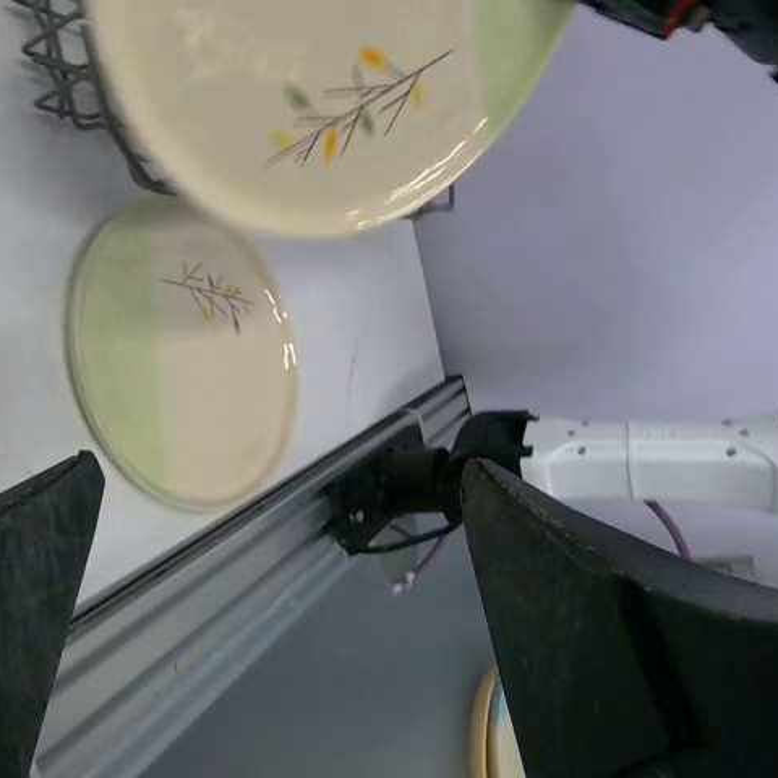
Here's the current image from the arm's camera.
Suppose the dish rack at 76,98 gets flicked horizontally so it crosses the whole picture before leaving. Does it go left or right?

Right.

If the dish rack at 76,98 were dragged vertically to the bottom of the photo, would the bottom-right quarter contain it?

No.

